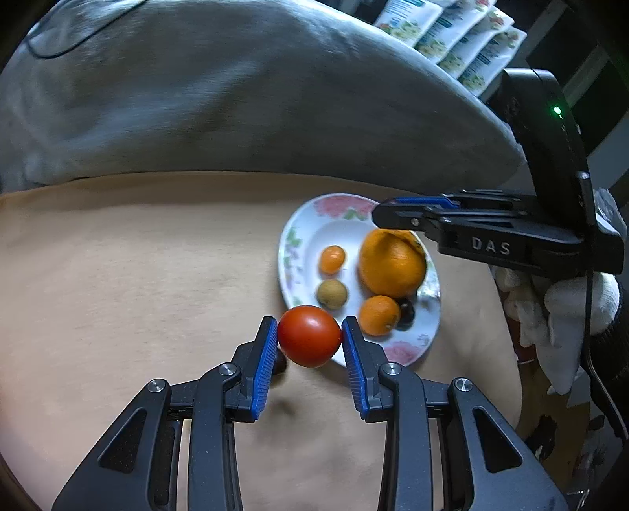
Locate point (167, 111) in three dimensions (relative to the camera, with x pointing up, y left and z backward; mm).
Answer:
(112, 107, -133)

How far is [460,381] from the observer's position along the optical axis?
0.062m

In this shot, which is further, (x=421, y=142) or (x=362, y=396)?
(x=421, y=142)

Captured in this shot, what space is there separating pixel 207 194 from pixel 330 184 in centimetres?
13.7

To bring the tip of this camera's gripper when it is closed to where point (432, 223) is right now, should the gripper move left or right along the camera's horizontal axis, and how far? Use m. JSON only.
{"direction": "right", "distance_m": 0.069}

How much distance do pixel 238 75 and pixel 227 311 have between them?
18.1cm

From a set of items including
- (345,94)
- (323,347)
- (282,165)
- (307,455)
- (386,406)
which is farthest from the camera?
(282,165)

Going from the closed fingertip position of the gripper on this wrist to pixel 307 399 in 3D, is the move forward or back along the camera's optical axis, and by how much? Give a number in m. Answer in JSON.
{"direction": "forward", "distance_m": 0.041}

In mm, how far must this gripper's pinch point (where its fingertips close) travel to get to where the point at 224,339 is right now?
82

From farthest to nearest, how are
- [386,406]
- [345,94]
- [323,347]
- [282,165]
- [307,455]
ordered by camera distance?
[282,165] > [345,94] > [307,455] > [323,347] > [386,406]

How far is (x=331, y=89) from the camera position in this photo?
159mm

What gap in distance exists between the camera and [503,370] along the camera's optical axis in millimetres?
264

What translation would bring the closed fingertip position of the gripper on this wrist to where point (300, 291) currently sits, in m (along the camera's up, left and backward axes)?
(0.010, 0.007, -0.059)

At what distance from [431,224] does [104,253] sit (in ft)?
0.830

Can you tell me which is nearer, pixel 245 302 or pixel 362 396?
pixel 362 396

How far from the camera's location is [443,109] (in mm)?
191

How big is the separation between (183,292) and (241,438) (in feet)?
0.406

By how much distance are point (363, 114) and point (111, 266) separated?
0.865ft

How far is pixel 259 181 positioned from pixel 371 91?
144 millimetres

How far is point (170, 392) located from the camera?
62 mm

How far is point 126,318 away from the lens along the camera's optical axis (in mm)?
147

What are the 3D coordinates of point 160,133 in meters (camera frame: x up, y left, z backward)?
(0.100, 0.117, -0.145)

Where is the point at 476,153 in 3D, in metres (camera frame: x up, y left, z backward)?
(0.150, -0.234, -0.255)

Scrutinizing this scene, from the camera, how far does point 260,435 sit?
14.6 centimetres

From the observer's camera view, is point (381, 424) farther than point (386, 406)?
Yes

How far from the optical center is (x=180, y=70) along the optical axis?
0.114 m

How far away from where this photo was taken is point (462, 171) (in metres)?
0.290
